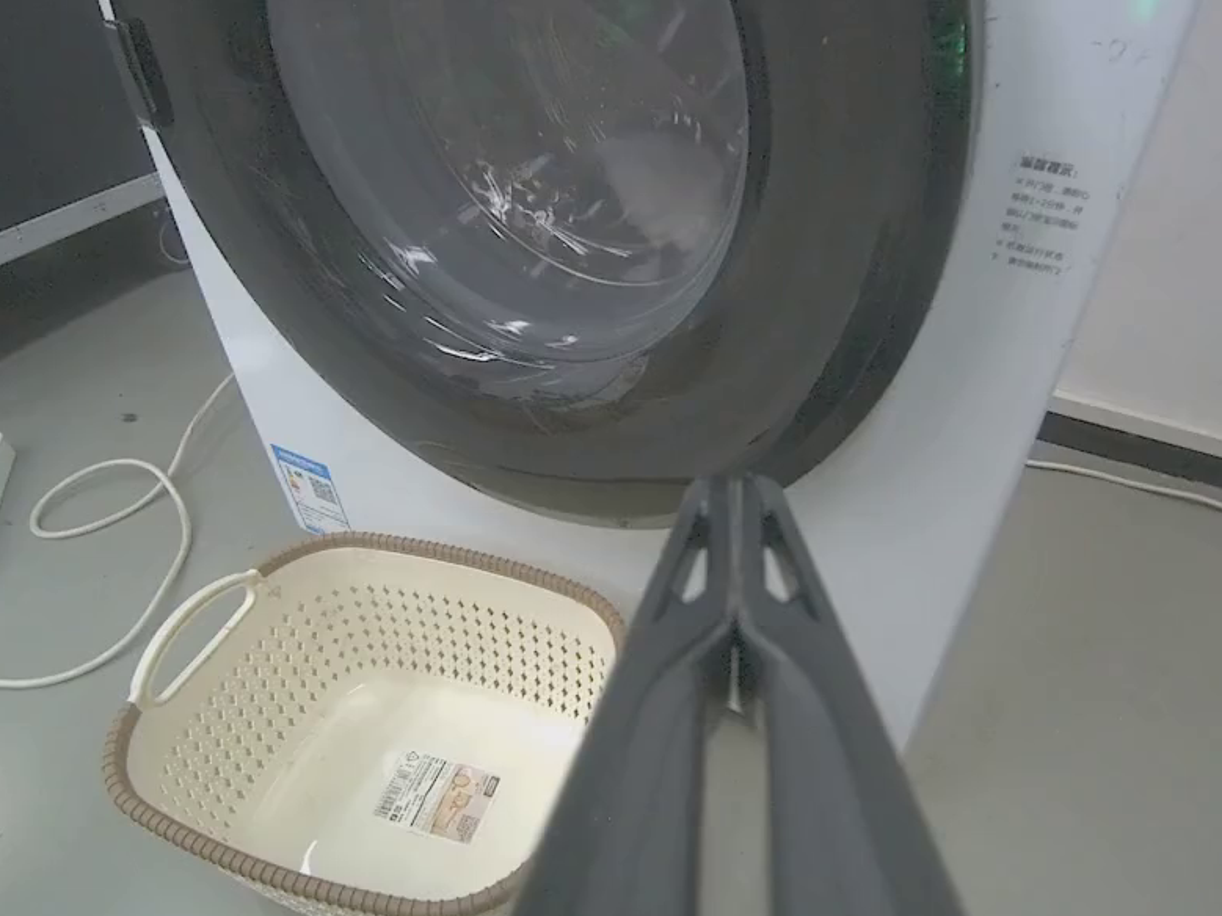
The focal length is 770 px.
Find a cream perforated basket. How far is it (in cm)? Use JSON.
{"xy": [347, 755], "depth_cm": 60.5}
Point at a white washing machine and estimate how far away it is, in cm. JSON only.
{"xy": [647, 170], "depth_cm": 41.1}
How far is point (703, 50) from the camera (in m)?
0.35
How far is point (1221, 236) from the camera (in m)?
0.75
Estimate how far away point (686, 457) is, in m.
0.41
